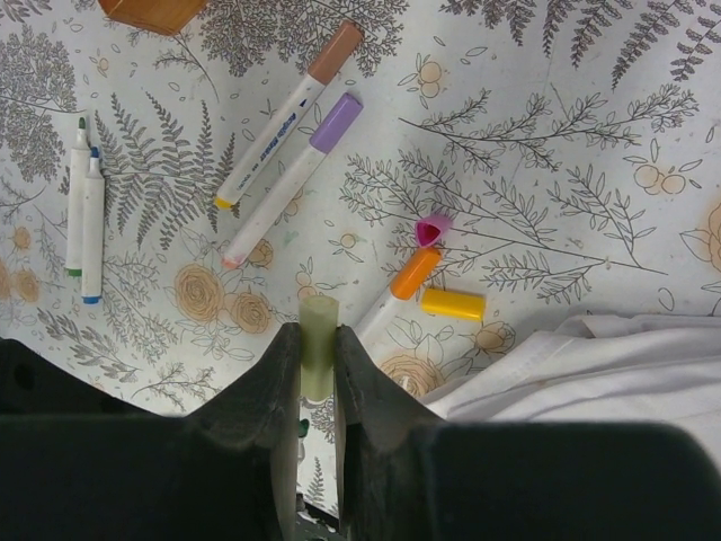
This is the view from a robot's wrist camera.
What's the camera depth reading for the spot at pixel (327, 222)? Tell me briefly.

The camera is 10.7 inches from the spot at pixel (327, 222).

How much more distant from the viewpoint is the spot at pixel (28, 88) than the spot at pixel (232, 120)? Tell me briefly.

2.0 inches farther.

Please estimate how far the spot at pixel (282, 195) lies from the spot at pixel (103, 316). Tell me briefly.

Around 7.3 inches, point to point.

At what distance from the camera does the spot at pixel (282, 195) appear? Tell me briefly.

Roughly 10.5 inches from the viewpoint.

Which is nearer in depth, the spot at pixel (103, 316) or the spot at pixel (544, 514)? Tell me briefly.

The spot at pixel (544, 514) is nearer.

